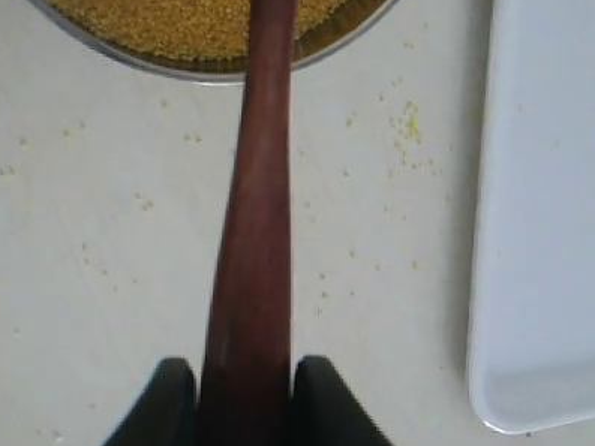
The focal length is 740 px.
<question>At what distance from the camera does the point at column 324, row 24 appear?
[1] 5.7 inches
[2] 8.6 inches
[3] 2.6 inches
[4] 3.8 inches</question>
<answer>[2] 8.6 inches</answer>
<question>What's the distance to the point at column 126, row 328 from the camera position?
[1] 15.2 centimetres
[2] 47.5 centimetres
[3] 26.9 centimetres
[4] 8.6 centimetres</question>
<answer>[3] 26.9 centimetres</answer>
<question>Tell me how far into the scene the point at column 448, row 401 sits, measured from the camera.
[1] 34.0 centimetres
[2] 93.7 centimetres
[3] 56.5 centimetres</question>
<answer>[1] 34.0 centimetres</answer>
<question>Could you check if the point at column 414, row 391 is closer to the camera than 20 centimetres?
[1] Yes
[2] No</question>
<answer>[2] No</answer>
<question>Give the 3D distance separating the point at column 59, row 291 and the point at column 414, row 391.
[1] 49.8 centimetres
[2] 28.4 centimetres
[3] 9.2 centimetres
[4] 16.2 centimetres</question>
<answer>[4] 16.2 centimetres</answer>
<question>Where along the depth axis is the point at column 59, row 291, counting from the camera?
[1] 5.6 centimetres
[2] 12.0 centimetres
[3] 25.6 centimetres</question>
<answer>[3] 25.6 centimetres</answer>
